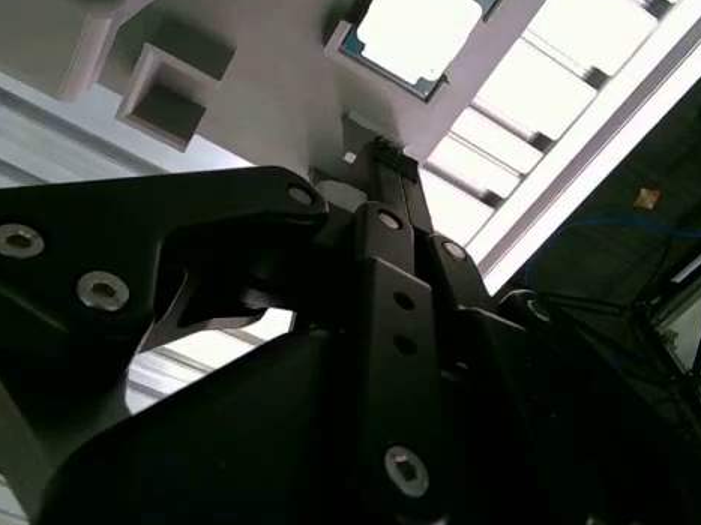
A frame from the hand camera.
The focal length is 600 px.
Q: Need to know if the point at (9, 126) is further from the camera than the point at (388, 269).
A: Yep.
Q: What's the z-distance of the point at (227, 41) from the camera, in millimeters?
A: The point at (227, 41) has a depth from the camera of 263 mm.
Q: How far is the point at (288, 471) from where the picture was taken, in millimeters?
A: The camera sees the point at (288, 471) at a depth of 68 mm.
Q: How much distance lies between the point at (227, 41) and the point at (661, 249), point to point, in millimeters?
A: Between the point at (227, 41) and the point at (661, 249), the distance is 1299 mm.
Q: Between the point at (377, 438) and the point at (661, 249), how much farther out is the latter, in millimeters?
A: Along the optical axis, the point at (661, 249) is offset behind the point at (377, 438) by 1256 mm.
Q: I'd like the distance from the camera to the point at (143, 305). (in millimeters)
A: Seen from the camera, the point at (143, 305) lies at a depth of 78 mm.
